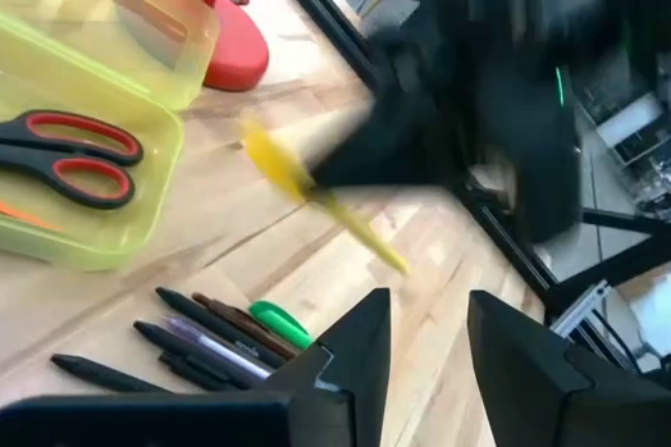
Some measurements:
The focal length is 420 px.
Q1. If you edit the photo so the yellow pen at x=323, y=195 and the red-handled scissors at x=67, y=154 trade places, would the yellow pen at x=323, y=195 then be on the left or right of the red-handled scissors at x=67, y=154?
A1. left

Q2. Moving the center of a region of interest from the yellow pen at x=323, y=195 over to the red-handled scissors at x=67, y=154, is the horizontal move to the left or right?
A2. left

